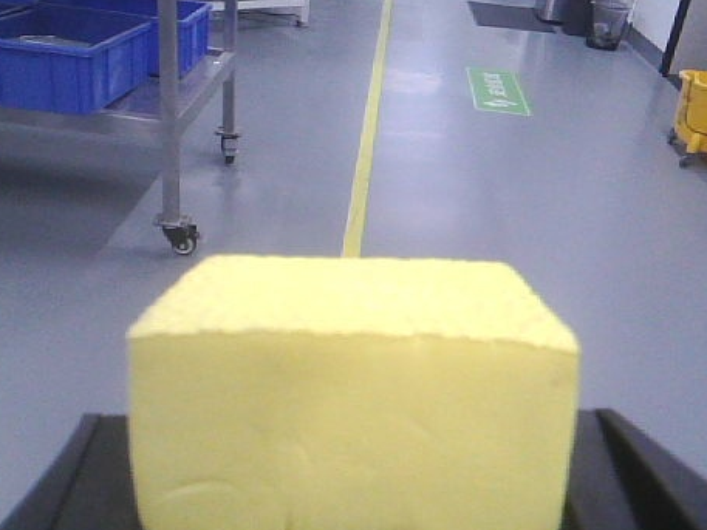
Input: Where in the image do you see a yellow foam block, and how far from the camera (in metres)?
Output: 351,451, 0.08 m
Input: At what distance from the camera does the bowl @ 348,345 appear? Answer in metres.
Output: I can't spot any bowl.
